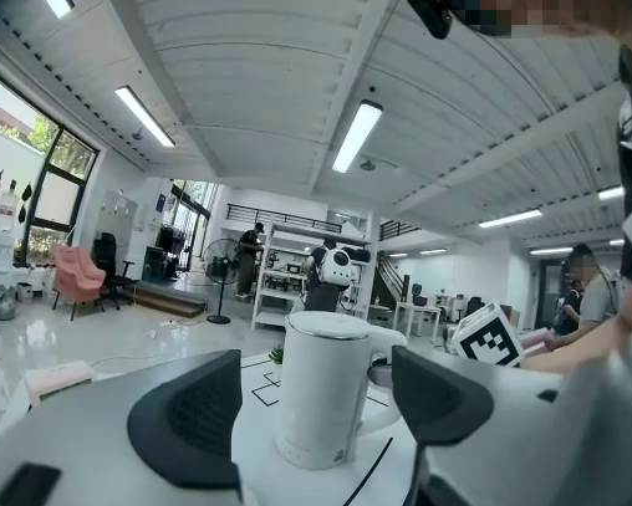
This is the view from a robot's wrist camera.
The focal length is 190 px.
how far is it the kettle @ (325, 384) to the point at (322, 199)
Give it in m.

3.82 m.

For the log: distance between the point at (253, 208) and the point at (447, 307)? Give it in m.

5.84 m.

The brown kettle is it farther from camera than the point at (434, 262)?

Not in this picture.

